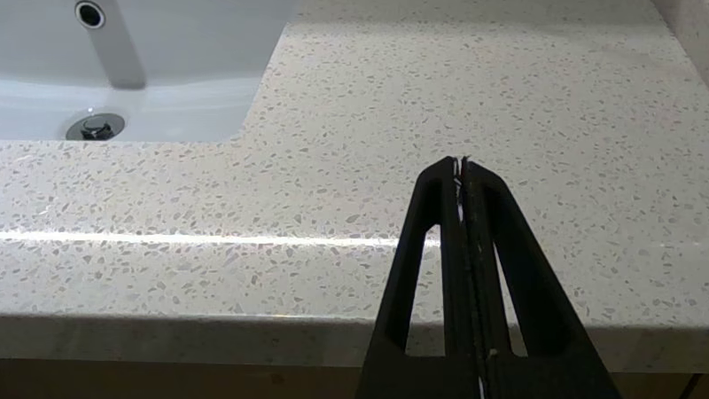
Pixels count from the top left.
> Which object has the greater depth, the spot at pixel (121, 81) or the spot at pixel (530, 83)?
the spot at pixel (121, 81)
> Which would the camera see as farther away: the spot at pixel (50, 176) or the spot at pixel (221, 339)?
the spot at pixel (50, 176)
> Is the spot at pixel (316, 379) less than 53 centimetres from the camera? Reply YES or NO.
YES
> What's the camera depth reading for the spot at pixel (94, 330)? Write numbers in words.
twenty-five centimetres
> Range to the spot at pixel (326, 273)? Write numbers in words.
twenty-four centimetres
> Give me the direct distance from the spot at pixel (50, 176) to the spot at pixel (221, 339). Write numbers in words.
fifteen centimetres
